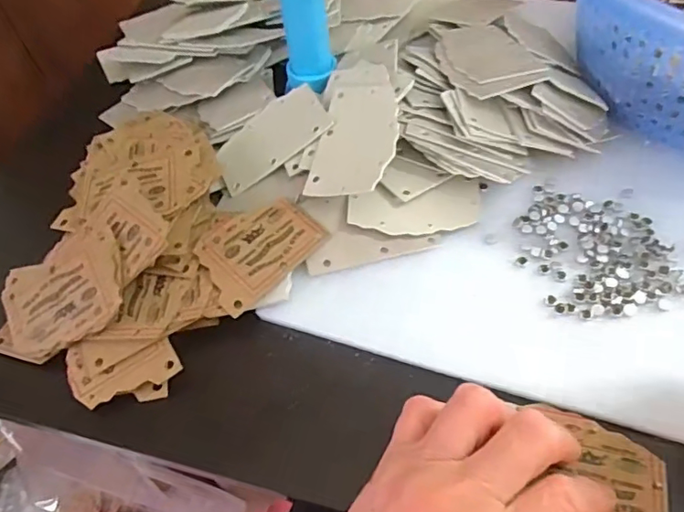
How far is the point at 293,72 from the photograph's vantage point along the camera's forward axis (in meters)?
0.411

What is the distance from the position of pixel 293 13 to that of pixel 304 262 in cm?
17.6

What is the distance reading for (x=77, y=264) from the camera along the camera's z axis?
0.320 metres

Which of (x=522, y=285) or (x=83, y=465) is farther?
(x=83, y=465)

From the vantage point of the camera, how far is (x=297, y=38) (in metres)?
0.389

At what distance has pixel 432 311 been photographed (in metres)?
0.313

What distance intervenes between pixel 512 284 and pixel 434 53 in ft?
0.609

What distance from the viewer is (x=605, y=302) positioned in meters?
0.301

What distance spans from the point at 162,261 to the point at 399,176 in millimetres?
158

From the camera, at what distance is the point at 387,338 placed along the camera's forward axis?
0.307 meters

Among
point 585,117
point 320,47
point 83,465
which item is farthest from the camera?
point 83,465

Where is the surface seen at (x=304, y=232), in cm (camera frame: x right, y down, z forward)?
(-2.4, -1.5, 33.9)

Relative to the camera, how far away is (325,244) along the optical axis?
336 millimetres

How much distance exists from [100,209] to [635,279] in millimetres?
322

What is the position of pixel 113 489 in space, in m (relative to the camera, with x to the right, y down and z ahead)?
(-0.388, 0.397, 0.918)

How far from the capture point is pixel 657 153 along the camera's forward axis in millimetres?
365

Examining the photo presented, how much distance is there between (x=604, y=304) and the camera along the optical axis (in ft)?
0.986

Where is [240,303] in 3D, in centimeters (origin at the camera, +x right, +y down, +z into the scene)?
(-5.9, 2.7, 31.4)

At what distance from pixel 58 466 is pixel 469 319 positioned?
0.828 m

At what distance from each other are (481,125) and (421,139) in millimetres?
39

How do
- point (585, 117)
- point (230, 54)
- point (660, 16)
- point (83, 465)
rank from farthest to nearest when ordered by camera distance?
1. point (83, 465)
2. point (230, 54)
3. point (585, 117)
4. point (660, 16)

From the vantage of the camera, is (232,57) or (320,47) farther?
(232,57)
